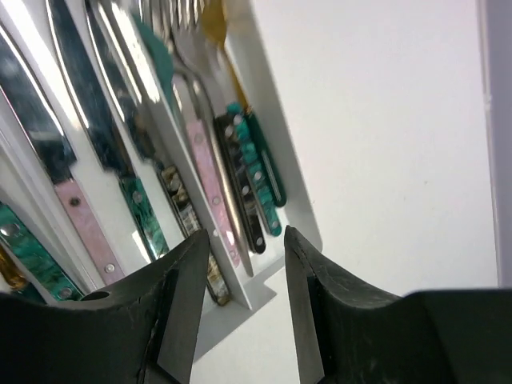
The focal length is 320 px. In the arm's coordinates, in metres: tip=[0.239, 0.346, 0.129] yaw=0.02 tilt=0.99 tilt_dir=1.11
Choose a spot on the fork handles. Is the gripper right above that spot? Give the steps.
Fork handles: pixel (241, 171)
Where the gripper would land: (180, 219)
Gap right in the picture ≈ 0.046 m
Gap up in the picture ≈ 0.033 m
Picture right, in the arm's axes = (cos(yaw), sin(yaw)) = (cos(0.02), sin(0.02)) = (1.000, 0.020)
Picture up, in the arm's axes = (-sin(yaw), cos(yaw)) = (-0.020, 1.000)
Move = gap right · picture right + gap up · picture up = 0.046 · (1.000, 0.020) + 0.033 · (-0.020, 1.000) = (0.045, 0.034) m
New position = tip + move = (0.239, 0.346) + (0.045, 0.034) = (0.284, 0.380) m
Length of the move = √(0.045² + 0.034²) = 0.056 m
Lined up (within 0.02 m)? 0.056 ≥ 0.02, so no
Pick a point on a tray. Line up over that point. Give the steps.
Tray: pixel (290, 160)
Where the gripper would land: (180, 219)
Gap right in the picture ≈ 0.080 m
Gap up in the picture ≈ 0.041 m
Picture right, in the arm's axes = (cos(yaw), sin(yaw)) = (cos(0.02), sin(0.02)) = (1.000, 0.020)
Picture up, in the arm's axes = (-sin(yaw), cos(yaw)) = (-0.020, 1.000)
Move = gap right · picture right + gap up · picture up = 0.080 · (1.000, 0.020) + 0.041 · (-0.020, 1.000) = (0.079, 0.043) m
New position = tip + move = (0.239, 0.346) + (0.079, 0.043) = (0.318, 0.389) m
Length of the move = √(0.079² + 0.043²) = 0.090 m
Lined up already (within 0.02 m)? 0.090 ≥ 0.02, so no
